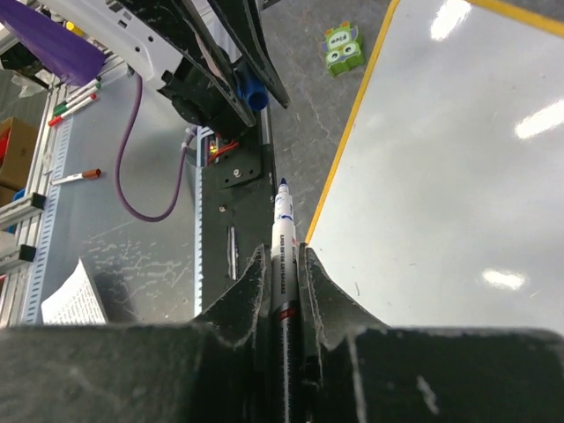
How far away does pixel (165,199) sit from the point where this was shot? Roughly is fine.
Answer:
59 centimeters
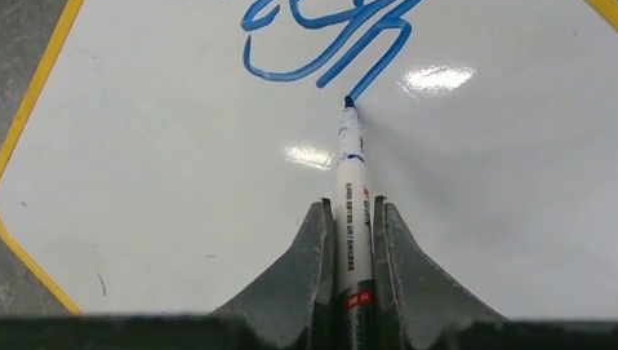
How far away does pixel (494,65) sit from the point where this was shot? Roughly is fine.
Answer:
16 centimeters
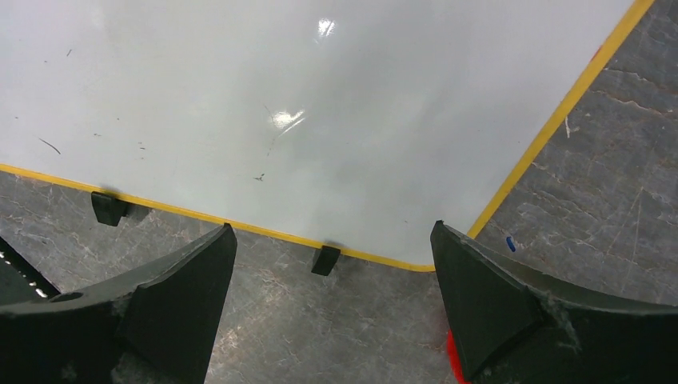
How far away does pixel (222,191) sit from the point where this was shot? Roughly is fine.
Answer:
22 centimeters
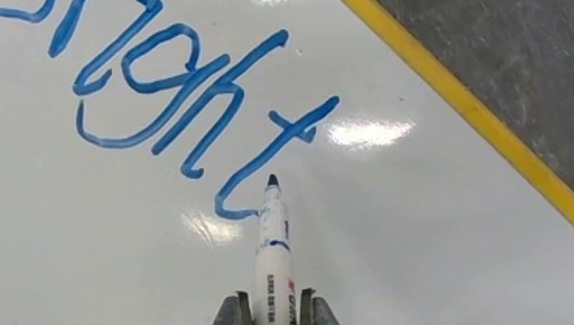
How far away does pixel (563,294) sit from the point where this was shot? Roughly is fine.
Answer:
19 centimeters
